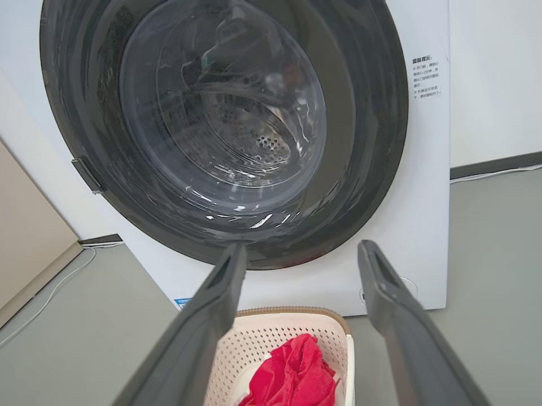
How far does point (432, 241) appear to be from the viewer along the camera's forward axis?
444mm

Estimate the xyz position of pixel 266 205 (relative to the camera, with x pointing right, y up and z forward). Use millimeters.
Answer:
(-7, -4, 456)

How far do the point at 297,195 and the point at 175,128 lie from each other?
223 mm

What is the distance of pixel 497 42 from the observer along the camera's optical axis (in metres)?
0.807

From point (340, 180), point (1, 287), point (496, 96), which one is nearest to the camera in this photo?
point (340, 180)

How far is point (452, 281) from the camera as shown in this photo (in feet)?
1.871

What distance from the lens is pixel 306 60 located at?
0.337 m

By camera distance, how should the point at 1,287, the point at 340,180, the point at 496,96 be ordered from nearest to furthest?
the point at 340,180 → the point at 496,96 → the point at 1,287

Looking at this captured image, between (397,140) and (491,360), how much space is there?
16.10 inches

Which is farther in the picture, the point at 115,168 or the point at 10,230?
the point at 10,230

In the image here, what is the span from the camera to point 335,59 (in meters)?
0.321

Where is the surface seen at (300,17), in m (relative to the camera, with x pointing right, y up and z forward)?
(0.032, 0.204, 0.314)

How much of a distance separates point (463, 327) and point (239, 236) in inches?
17.87

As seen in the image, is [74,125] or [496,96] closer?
[74,125]

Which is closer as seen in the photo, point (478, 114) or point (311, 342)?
point (311, 342)

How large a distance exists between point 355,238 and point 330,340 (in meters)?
0.196

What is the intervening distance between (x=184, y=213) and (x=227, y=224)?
80 millimetres

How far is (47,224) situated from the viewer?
1400mm

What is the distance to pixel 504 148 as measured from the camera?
0.945 metres

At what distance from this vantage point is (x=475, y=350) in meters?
0.424

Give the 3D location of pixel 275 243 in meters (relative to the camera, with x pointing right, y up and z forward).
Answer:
(0.008, -0.068, 0.456)

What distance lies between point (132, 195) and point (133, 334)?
1.593 feet

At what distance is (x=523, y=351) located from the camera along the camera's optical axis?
395 millimetres
